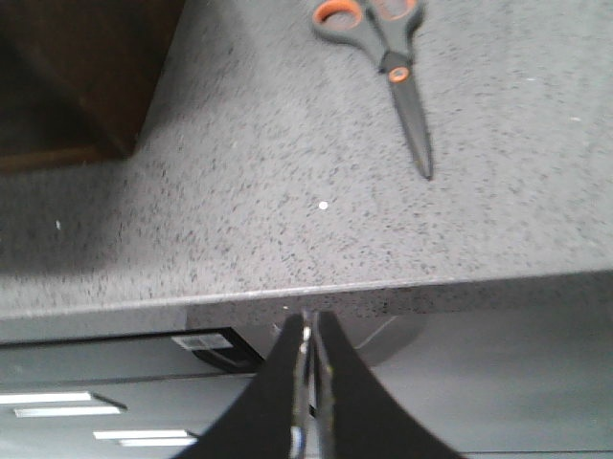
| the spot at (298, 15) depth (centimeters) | 37.9 |
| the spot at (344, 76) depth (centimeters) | 32.5 |
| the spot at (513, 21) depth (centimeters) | 31.3 |
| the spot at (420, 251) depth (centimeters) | 23.7 |
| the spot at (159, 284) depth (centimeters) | 26.5 |
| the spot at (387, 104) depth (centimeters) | 29.9 |
